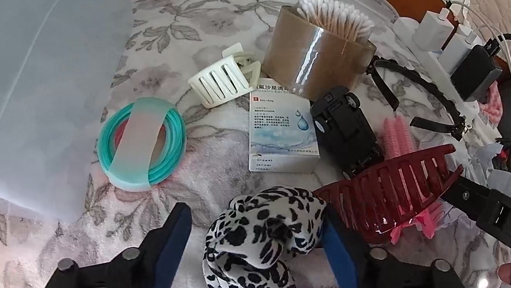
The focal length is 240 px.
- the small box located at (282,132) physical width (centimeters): 4.1
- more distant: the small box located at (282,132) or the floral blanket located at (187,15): floral blanket
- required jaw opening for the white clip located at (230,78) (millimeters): 29
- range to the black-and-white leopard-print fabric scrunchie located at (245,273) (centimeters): 8.8
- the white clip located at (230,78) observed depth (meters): 0.154
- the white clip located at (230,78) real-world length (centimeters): 5.0
